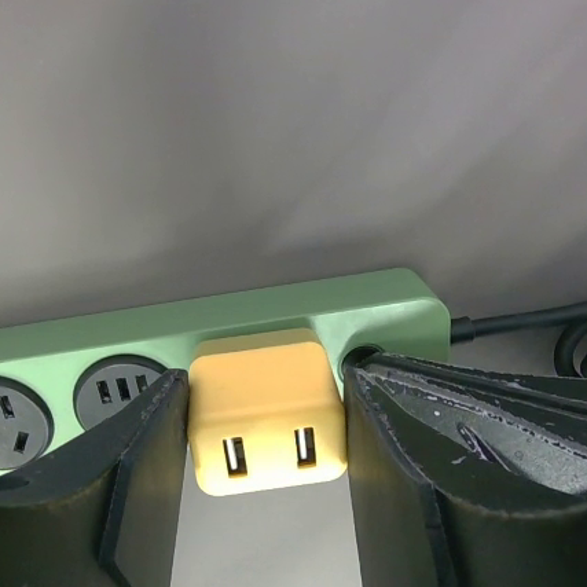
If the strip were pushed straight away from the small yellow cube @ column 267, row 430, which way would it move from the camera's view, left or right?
Left
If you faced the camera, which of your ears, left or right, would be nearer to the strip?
Right
